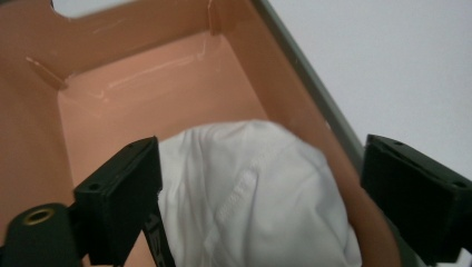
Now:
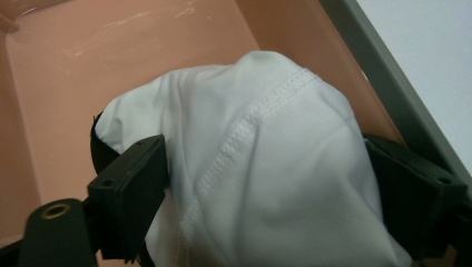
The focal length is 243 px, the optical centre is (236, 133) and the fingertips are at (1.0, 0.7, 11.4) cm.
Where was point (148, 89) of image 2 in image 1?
[175, 140]
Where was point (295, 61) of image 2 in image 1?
[283, 125]
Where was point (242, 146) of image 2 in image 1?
[248, 187]
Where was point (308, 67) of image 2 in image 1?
[293, 127]
